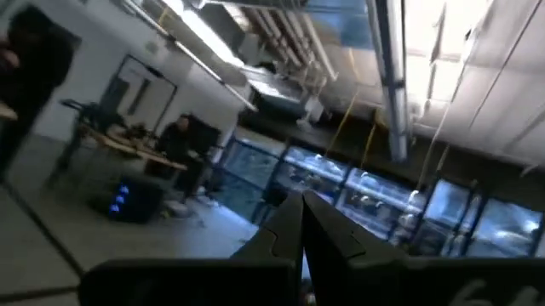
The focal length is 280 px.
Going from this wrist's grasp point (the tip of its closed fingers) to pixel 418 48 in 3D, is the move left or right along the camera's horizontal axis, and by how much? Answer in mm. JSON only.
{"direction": "right", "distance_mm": 1425}

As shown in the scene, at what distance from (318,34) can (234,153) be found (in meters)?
2.947

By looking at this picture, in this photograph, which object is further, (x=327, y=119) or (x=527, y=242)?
(x=327, y=119)

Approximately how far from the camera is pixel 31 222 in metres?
2.423

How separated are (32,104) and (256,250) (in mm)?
3325

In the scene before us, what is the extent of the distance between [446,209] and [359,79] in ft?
7.804

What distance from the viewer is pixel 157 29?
4392mm

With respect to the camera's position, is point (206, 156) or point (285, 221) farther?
point (206, 156)

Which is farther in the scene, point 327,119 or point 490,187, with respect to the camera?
point 327,119

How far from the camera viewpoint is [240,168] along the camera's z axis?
5.428 m

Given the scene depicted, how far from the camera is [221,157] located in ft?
18.352

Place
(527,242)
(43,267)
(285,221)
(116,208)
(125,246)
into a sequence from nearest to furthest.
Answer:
(285,221)
(43,267)
(125,246)
(116,208)
(527,242)

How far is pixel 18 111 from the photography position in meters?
2.408

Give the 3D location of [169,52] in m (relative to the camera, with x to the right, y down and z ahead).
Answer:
(-1.798, -1.762, 4.655)

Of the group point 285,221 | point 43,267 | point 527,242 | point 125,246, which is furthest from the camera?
point 527,242

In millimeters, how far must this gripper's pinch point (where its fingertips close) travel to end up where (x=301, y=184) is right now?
4930

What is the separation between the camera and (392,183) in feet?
14.767

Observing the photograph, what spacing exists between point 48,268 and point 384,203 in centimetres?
423.4

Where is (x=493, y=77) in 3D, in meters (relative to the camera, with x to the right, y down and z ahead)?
(2.237, -0.801, 2.791)

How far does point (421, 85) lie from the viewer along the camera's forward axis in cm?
327.4

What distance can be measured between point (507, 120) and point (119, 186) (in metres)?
4.742

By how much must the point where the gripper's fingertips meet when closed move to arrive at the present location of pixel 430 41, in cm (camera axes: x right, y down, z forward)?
(146.3, -110.8, 247.9)

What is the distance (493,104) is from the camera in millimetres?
3136

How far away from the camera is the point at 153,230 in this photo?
352.2 cm

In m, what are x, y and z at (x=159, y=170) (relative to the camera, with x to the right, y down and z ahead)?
(-1.678, 0.212, 4.002)

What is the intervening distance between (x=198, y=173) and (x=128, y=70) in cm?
199.2

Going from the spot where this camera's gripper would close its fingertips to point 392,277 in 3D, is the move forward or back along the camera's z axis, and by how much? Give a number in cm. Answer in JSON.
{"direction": "back", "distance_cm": 7.0}
